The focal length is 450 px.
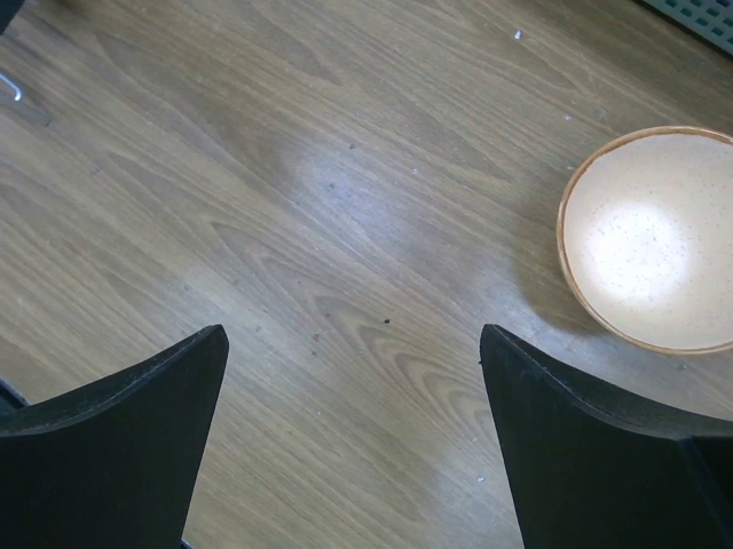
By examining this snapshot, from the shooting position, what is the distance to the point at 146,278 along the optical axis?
0.316 meters

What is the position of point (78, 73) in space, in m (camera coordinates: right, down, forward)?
(-0.219, -0.153, 0.335)

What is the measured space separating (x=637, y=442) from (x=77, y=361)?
359 mm

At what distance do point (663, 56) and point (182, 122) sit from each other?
12.81 inches

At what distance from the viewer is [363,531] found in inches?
11.26

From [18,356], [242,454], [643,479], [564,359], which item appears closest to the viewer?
[643,479]

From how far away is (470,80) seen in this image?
297 millimetres

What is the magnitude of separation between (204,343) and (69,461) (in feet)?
0.192

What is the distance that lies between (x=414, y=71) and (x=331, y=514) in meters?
0.298

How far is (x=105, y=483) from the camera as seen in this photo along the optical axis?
0.269 feet

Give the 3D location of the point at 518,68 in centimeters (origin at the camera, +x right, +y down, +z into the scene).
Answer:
(9.8, -13.8, 29.4)

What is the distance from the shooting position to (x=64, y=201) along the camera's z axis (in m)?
0.329

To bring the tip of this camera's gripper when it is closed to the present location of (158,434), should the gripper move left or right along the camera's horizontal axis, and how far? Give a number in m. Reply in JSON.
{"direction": "left", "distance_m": 0.042}

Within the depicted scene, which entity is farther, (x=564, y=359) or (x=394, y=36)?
(x=394, y=36)

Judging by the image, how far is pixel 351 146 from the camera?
0.998 ft

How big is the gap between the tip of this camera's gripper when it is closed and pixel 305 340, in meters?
0.156

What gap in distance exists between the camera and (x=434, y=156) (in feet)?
0.973

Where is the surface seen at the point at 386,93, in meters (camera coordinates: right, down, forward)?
(0.012, -0.125, 0.304)

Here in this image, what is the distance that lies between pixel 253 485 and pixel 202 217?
0.186 metres

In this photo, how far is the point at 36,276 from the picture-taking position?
328 millimetres

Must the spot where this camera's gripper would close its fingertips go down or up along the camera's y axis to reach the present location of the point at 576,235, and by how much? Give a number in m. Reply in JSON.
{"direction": "up", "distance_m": 0.044}

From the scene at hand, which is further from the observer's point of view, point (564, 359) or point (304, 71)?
point (304, 71)

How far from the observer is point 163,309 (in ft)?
1.028

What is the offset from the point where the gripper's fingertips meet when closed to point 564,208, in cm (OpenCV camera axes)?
(10.3, -5.4, 7.4)

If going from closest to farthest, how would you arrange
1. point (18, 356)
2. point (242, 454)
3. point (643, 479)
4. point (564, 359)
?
point (643, 479)
point (564, 359)
point (242, 454)
point (18, 356)

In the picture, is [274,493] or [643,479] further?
[274,493]

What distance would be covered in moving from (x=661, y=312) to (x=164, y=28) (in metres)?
0.386
